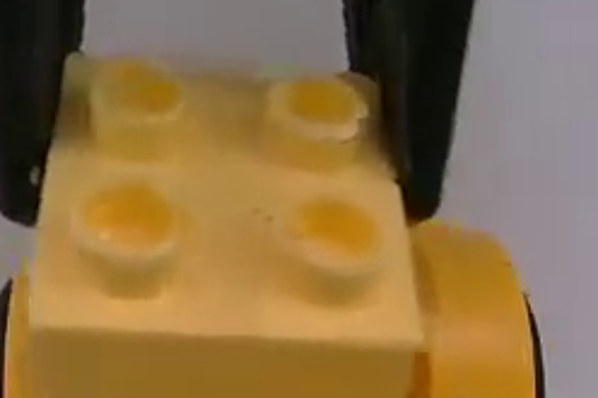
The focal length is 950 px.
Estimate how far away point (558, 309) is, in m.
0.141
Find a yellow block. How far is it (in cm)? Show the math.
Pixel: (215, 387)
Opposite edges: (35, 256), (416, 269)
Size in the image = √((416 − 35)² + (269 − 256)²) = 381 px
True size ≈ 3.3 cm
Distance = focal length × true size ÷ size in the image = 950 × 3.3 ÷ 381 = 8.2 cm
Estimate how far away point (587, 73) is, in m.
0.175
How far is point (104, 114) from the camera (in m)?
0.086
